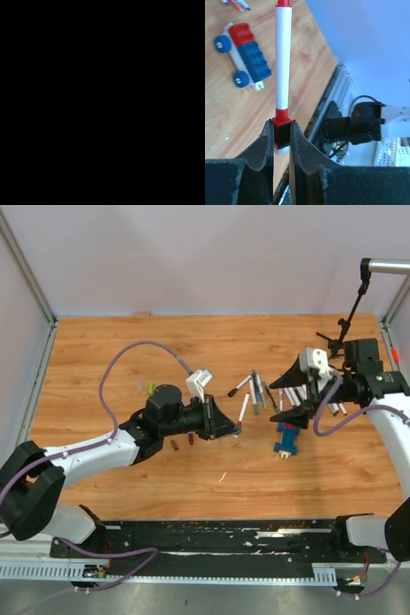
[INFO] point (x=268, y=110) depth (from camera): 358 millimetres
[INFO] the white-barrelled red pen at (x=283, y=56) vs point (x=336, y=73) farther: Point (x=336, y=73)
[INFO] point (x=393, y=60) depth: 653 millimetres
